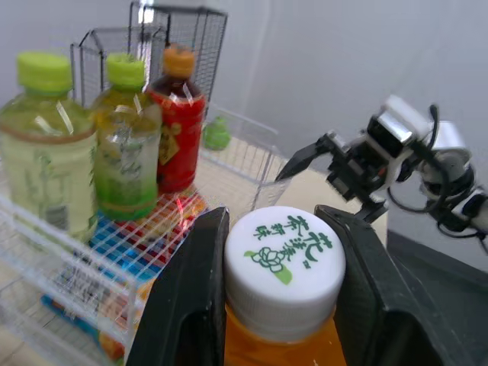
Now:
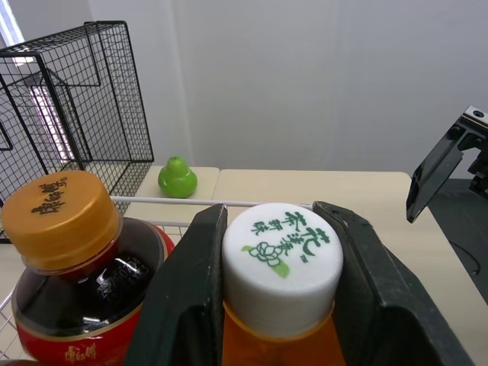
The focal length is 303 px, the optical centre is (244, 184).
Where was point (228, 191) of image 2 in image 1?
[247, 157]
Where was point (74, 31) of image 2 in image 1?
[191, 9]
